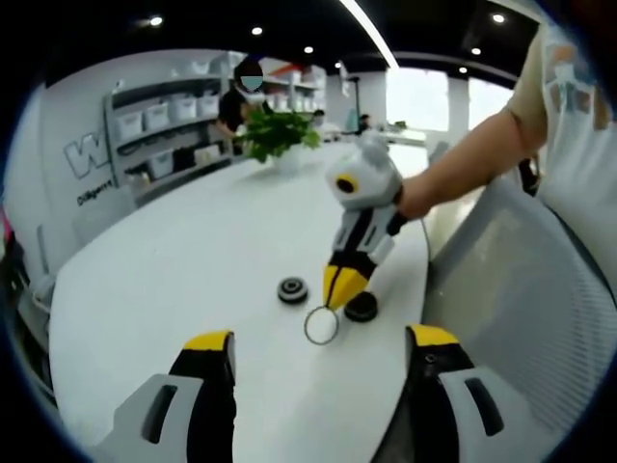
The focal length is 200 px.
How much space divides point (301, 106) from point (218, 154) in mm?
2061

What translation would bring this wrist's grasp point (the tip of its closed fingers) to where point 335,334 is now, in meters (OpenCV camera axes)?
(0.021, 0.058, 0.109)

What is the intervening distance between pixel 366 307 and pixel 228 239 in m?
0.33

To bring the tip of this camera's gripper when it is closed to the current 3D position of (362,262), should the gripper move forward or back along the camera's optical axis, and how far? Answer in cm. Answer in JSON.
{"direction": "forward", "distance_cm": 9.2}

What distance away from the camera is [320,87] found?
369.0 cm

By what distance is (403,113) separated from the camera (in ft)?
13.43

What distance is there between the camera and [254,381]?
177 mm

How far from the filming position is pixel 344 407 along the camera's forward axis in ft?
0.49

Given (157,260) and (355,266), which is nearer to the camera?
(355,266)

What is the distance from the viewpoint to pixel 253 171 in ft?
3.32

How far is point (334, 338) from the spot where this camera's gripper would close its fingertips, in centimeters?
12.6

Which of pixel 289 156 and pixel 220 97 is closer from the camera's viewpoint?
pixel 289 156

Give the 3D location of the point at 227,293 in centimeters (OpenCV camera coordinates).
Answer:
(-14.0, 9.1, 29.4)

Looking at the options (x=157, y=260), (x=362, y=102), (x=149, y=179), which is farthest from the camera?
(x=362, y=102)

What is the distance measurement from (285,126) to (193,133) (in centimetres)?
225.7

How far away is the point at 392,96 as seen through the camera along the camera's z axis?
400.7 centimetres

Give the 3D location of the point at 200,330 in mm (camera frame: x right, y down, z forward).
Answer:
(-162, 132, 232)

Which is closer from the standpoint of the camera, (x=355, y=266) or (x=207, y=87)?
(x=355, y=266)

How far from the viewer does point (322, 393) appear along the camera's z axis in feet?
0.54

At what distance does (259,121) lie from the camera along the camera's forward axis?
76.7 cm

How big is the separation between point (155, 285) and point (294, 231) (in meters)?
0.32

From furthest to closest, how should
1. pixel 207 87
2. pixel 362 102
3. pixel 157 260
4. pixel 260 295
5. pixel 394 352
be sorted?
pixel 362 102 → pixel 207 87 → pixel 157 260 → pixel 260 295 → pixel 394 352

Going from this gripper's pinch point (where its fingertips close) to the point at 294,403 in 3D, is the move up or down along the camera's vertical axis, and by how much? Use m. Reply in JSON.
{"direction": "down", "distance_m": 0.111}

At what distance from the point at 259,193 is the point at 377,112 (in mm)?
5109

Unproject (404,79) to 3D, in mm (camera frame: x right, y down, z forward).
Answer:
(2207, -3890, 3621)

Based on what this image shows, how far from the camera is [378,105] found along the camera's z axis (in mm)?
4295

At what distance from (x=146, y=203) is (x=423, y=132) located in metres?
5.64
